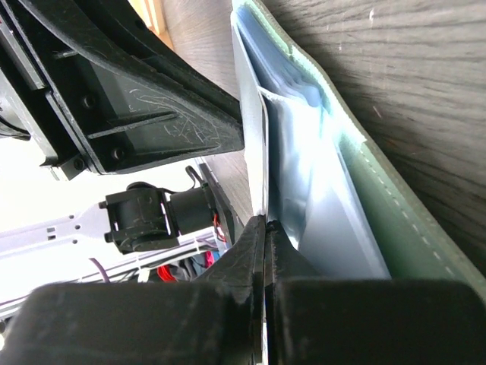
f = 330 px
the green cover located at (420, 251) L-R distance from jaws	right 3.6 centimeters
